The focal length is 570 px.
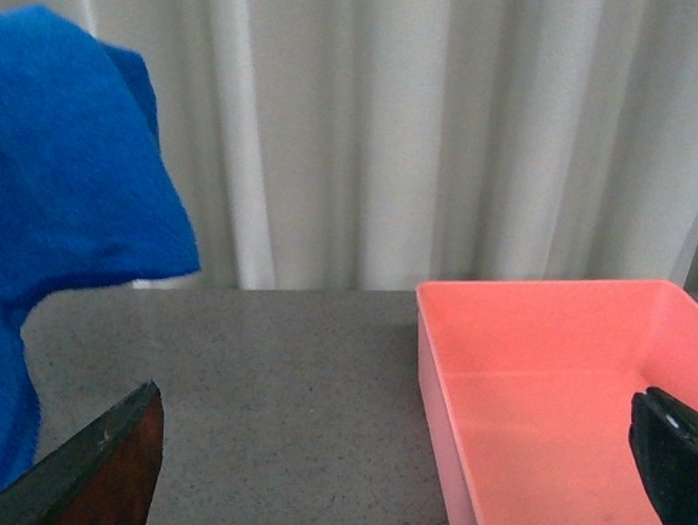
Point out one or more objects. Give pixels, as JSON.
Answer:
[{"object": "bin", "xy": [539, 290]}]

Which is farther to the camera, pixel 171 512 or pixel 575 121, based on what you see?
pixel 575 121

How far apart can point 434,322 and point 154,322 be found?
0.33m

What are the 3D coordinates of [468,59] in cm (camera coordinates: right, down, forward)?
(12.8, -21.8, 61.1)

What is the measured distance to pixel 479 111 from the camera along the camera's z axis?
64.9 centimetres

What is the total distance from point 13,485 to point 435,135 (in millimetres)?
588

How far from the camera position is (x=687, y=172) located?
2.074 ft

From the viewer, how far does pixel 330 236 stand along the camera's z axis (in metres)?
0.73

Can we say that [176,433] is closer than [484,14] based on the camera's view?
Yes

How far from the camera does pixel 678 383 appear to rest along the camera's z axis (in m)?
0.51

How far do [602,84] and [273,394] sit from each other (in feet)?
1.54

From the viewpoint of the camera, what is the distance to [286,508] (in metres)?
0.43

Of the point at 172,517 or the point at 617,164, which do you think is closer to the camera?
the point at 172,517

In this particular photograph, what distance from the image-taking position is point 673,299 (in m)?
0.53

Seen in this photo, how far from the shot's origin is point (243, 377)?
573 mm

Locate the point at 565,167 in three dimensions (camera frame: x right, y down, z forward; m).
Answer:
(0.239, -0.105, 0.630)

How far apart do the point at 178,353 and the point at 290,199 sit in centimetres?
21.8

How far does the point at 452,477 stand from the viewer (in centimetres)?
37.6
